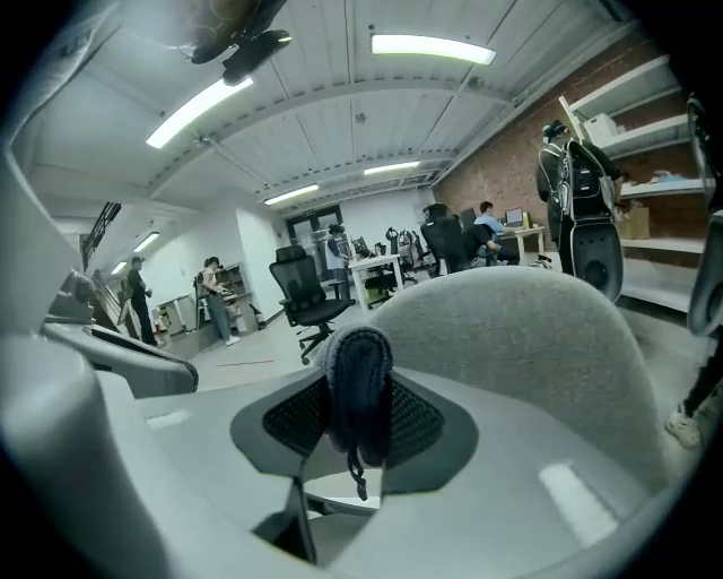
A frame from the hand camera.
- Is the spot at column 511, row 221 nearer to the camera than the spot at column 380, row 172, or the other way round?
- The spot at column 511, row 221.
- In this picture, how far from the camera is the spot at column 234, row 318? Round it.
- Approx. 255cm.
- Looking at this photo, is the spot at column 408, row 333 or the spot at column 407, row 162 farther from where the picture was taken?
- The spot at column 407, row 162.
- Find the distance between the spot at column 257, row 359 and the camera. Round it.
- Approx. 169cm.
